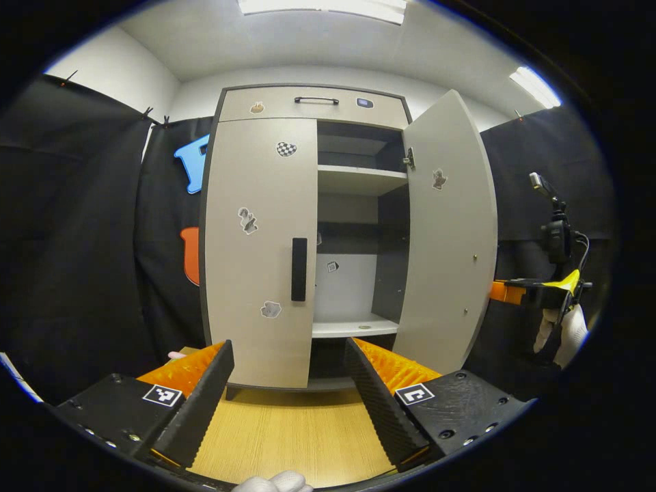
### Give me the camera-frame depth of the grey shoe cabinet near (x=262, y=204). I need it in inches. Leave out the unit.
17.2

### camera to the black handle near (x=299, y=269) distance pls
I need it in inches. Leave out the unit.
16.8

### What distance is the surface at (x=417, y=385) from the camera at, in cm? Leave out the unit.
7.3

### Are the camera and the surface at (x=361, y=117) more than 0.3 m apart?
yes

